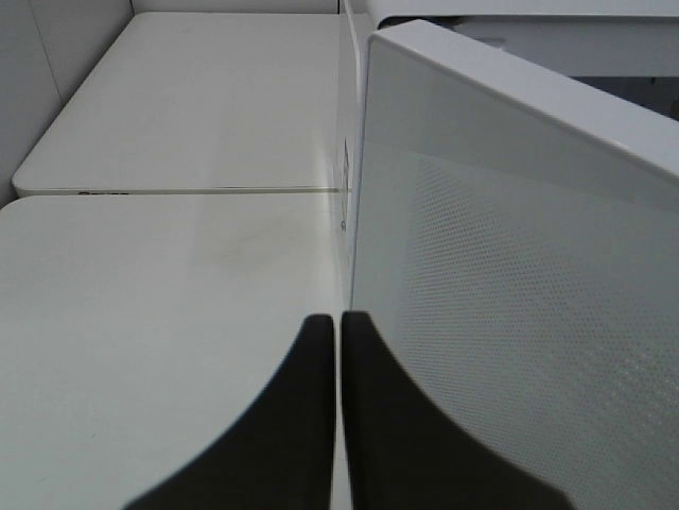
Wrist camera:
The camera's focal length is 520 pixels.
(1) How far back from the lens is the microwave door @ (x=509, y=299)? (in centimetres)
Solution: 22.3
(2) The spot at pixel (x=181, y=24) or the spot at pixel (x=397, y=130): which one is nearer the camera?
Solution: spot at pixel (x=397, y=130)
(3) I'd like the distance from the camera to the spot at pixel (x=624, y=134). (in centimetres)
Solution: 16.3
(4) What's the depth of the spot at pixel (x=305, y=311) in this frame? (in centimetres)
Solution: 43.8
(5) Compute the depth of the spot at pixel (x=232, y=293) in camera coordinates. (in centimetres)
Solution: 45.2
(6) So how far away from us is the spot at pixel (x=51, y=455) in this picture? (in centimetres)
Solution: 33.7
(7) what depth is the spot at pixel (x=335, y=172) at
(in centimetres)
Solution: 58.9
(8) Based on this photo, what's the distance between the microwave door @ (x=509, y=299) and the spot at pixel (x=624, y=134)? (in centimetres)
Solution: 8.5
